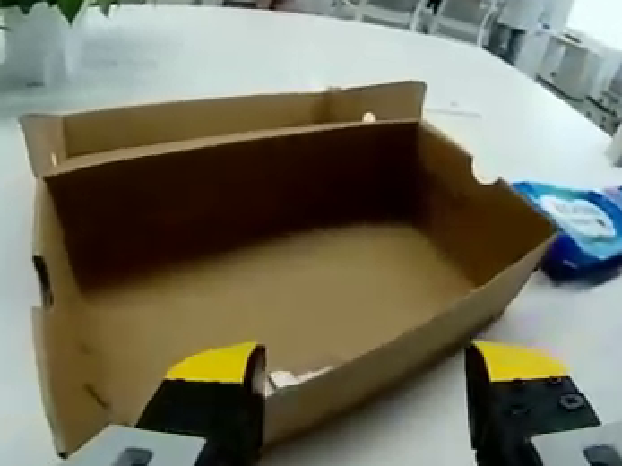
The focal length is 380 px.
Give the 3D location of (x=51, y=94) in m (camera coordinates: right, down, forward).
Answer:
(-0.379, -0.174, 0.418)

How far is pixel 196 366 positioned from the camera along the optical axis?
102 mm

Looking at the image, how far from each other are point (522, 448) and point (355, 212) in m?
0.279

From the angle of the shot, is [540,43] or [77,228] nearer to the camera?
[77,228]

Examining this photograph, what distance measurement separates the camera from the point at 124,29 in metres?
0.663

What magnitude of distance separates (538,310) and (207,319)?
0.260 meters

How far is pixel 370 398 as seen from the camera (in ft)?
0.695

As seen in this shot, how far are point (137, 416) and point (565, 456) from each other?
20.3 cm

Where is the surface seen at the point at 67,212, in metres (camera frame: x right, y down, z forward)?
(-0.150, -0.007, 0.196)

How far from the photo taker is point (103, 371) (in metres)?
0.193

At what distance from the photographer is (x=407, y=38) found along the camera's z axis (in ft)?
3.097

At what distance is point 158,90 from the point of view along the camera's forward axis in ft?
1.510

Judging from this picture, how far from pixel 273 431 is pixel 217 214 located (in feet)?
0.496

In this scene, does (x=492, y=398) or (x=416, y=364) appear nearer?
(x=492, y=398)

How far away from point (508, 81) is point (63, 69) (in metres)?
0.971

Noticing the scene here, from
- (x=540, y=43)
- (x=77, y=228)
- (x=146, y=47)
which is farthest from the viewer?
(x=540, y=43)

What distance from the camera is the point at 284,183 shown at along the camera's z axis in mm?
274

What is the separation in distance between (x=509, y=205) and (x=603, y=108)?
14.504 feet

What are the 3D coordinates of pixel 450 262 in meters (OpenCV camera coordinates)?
(0.116, 0.027, 0.302)

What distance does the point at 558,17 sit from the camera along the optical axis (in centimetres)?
403.2

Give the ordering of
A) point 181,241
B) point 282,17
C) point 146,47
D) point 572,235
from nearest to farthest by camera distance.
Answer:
point 181,241
point 572,235
point 146,47
point 282,17

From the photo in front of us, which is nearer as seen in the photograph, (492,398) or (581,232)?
(492,398)

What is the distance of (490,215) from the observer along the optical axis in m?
0.260
